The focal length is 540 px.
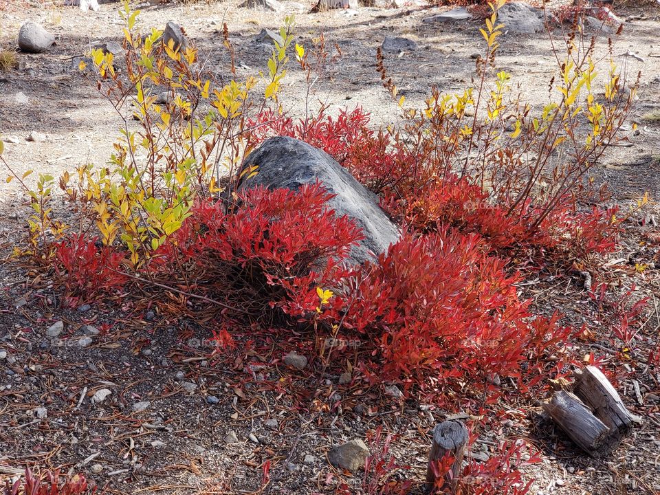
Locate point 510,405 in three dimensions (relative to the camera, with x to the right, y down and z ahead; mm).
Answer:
(927, 814, 2797)

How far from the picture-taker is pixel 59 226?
11.0 feet

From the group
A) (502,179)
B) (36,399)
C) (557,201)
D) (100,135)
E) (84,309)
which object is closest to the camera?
(36,399)

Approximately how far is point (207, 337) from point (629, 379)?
235 centimetres

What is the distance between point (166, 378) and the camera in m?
2.68

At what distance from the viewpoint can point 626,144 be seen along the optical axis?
586 cm

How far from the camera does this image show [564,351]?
118 inches

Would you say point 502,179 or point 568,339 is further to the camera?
point 502,179

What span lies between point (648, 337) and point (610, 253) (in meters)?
0.88

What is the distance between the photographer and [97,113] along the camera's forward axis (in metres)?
6.54

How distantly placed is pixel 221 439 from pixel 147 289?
3.66 feet

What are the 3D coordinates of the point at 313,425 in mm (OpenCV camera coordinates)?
(-75, 830, 2541)

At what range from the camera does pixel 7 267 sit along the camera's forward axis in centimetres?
330

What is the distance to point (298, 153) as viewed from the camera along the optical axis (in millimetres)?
3549

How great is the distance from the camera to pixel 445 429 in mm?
2150

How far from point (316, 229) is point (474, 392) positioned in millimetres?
1155

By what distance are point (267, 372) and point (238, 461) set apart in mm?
503

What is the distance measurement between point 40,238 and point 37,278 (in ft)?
2.10

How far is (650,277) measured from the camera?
3826mm

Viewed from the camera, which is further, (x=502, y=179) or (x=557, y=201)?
(x=502, y=179)

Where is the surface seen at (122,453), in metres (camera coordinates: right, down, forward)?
(-0.87, 0.86, 2.27)

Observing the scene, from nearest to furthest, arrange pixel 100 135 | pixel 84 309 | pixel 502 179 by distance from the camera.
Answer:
pixel 84 309, pixel 502 179, pixel 100 135

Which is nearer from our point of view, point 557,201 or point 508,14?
point 557,201
